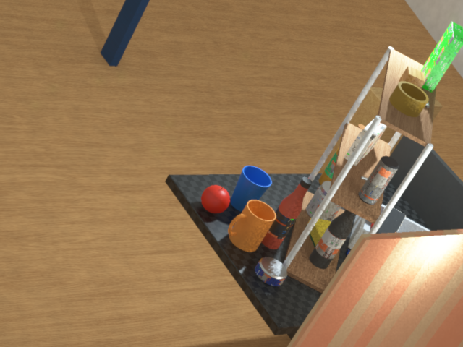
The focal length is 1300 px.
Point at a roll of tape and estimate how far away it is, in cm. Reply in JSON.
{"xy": [409, 99], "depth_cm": 335.5}
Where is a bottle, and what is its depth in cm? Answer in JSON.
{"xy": [286, 215], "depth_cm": 357.0}
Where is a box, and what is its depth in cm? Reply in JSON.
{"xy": [442, 56], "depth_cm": 350.9}
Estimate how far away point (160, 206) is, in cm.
491.3
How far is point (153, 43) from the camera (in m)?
5.932
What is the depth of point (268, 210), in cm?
358.1
